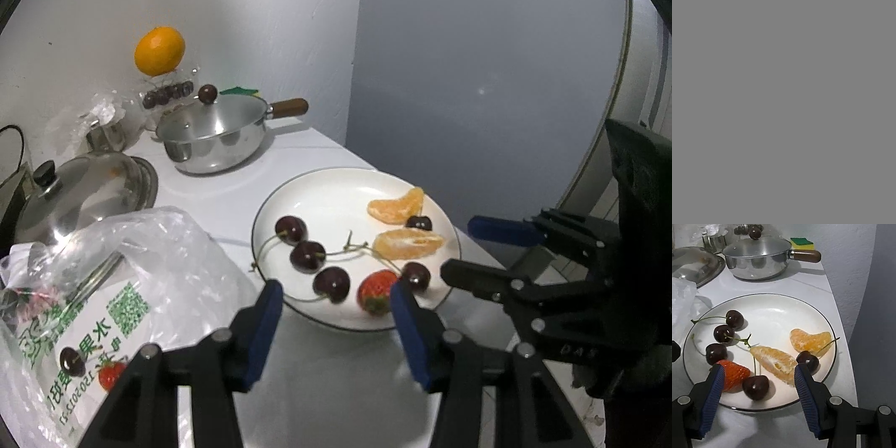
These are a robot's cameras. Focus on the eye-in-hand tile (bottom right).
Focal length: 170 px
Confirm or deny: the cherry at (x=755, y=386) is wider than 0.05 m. no
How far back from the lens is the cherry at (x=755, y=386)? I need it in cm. 15.7 cm or so.
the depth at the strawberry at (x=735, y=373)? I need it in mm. It's about 169 mm away.
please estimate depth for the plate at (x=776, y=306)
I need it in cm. It's 26.8 cm away.
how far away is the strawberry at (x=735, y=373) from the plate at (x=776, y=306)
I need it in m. About 0.134 m, straight-line.
